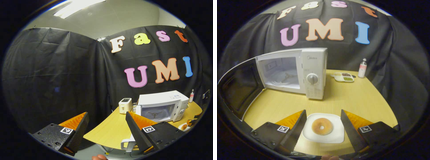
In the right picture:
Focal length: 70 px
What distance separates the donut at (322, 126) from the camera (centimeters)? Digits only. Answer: 21.1
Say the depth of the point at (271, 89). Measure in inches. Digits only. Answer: 16.2
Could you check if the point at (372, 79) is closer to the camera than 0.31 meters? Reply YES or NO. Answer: NO
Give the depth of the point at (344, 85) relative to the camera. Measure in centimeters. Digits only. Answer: 50.0
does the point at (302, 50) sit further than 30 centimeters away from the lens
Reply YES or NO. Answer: NO
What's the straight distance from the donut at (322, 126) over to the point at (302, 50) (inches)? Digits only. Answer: 12.8
